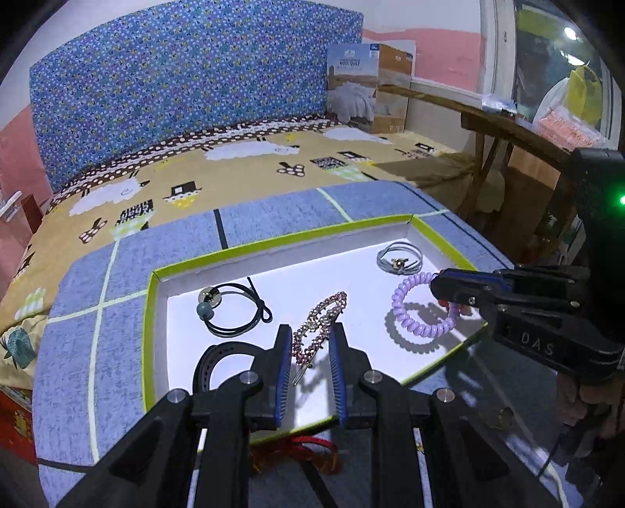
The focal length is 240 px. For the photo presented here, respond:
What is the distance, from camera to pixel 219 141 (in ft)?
2.97

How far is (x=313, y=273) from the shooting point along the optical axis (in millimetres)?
226

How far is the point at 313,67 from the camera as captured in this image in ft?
3.37

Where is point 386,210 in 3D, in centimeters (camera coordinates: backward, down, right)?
(-32.1, -8.2, 11.0)

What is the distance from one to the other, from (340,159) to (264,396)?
0.74 meters

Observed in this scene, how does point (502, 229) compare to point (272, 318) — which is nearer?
point (272, 318)

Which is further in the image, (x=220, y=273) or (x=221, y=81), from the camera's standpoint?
(x=221, y=81)

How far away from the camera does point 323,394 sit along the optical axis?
14.3cm

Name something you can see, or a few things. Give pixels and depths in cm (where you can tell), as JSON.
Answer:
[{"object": "beaded pink hair clip", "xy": [318, 322], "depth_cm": 12.9}, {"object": "black strap", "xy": [211, 363], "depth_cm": 14.7}, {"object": "red cord", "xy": [312, 449]}, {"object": "patterned sheet", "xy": [234, 156], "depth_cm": 73.3}]

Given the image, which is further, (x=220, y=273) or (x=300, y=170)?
(x=300, y=170)

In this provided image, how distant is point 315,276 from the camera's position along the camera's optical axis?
0.22m

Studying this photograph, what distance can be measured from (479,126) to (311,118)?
1113 mm

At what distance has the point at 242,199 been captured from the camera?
0.48m

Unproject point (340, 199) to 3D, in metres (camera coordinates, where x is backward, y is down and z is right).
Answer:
(-0.336, -0.101, 0.045)

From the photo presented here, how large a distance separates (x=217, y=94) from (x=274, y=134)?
0.41 m

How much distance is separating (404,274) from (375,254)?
0.04 m

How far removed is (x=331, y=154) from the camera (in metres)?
0.73

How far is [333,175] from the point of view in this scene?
58.7cm
